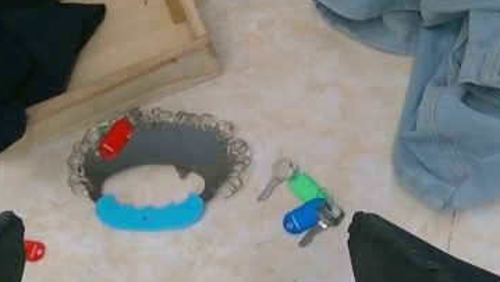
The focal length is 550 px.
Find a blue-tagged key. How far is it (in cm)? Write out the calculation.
Pixel: (302, 218)
Endpoints: (284, 229), (318, 209)
Apparent size = √((318 - 284)² + (229 - 209)²) = 39 px
Real size ≈ 3.7 cm
Depth = focal length × real size / apparent size = 550 × 3.7 / 39 = 52.2 cm
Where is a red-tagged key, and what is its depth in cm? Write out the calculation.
Pixel: (123, 129)
Endpoints: (101, 157), (129, 120)
Apparent size = √((129 - 101)² + (157 - 120)²) = 46 px
Real size ≈ 5.2 cm
Depth = focal length × real size / apparent size = 550 × 5.2 / 46 = 62.2 cm
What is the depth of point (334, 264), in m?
0.492
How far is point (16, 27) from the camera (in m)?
0.662
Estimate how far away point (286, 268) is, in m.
0.500
